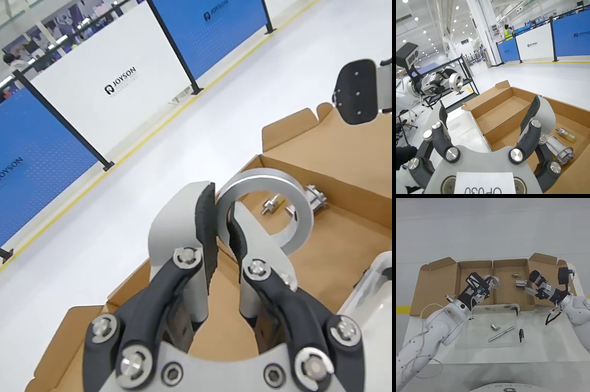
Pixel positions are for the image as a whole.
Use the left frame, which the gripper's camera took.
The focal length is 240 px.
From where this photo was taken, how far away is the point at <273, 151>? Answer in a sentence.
The point at <273, 151> lies at roughly 0.53 metres from the camera.

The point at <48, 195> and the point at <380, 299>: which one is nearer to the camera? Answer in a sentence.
Of the point at <380, 299> and the point at <48, 195>, the one nearer the lens is the point at <380, 299>.

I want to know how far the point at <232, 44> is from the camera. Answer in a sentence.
Seen from the camera, the point at <232, 44> lies at a depth of 3.18 metres.

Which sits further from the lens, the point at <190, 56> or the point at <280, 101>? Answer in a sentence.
In this photo, of the point at <280, 101> and the point at <190, 56>, the more distant one is the point at <190, 56>.

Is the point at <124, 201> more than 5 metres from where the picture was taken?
Nope.

